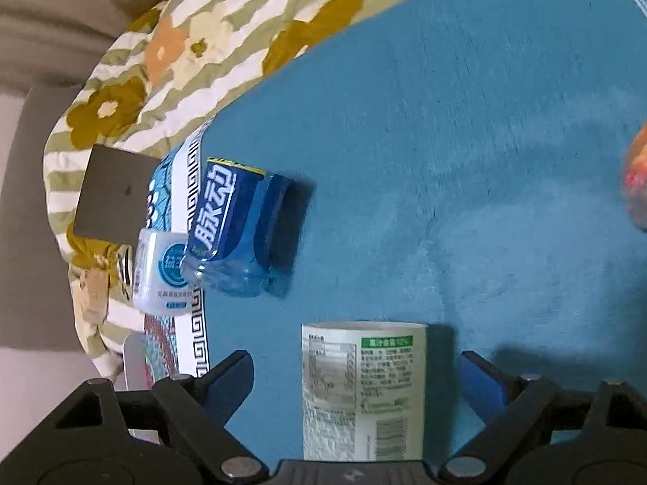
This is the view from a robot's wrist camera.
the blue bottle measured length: 8.1 centimetres
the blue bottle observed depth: 22.7 centimetres
